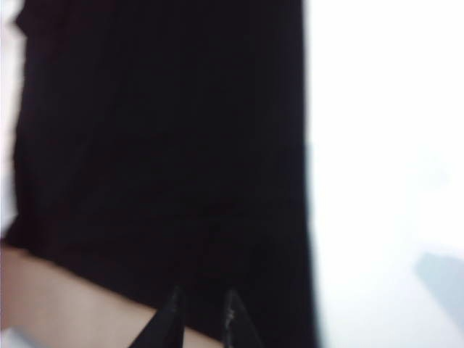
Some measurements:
**Which way is the black cloth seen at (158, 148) from the fingertips, left or right, and how far?**
0.060 metres to the left or so.

**How much does the wrist need to advance for the fingertips to be even with the black cloth?**
Still 0.182 metres.

